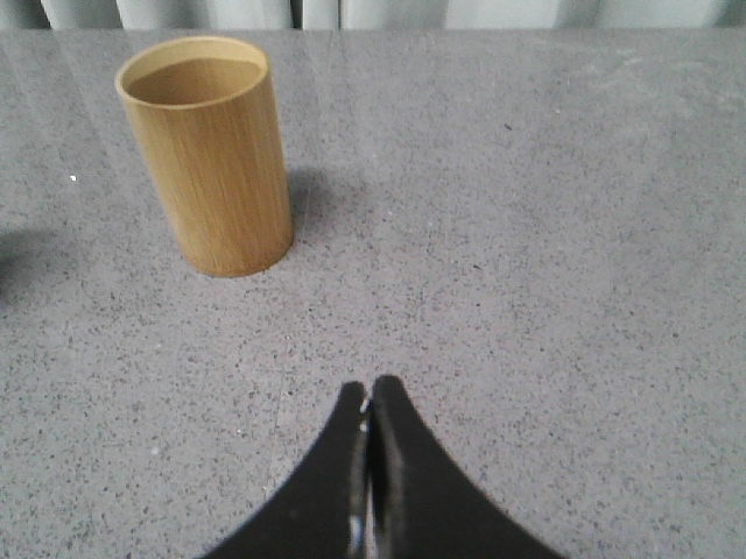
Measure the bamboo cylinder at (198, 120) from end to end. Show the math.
Actual size ≈ 14.6 cm
Opposite edges: (186, 37), (222, 274)
Size in the image = √((222 − 186)² + (274 − 37)²) = 240 px
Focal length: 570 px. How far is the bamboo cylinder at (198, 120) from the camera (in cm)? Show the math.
Distance = focal length × actual size / size in the image = 570 × 14.6 / 240 = 34.7 cm
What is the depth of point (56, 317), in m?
0.366
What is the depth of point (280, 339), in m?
0.351
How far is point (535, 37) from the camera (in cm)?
62.4
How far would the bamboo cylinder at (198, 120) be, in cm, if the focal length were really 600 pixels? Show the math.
Distance = focal length × actual size / size in the image = 600 × 14.6 / 240 = 36.5 cm
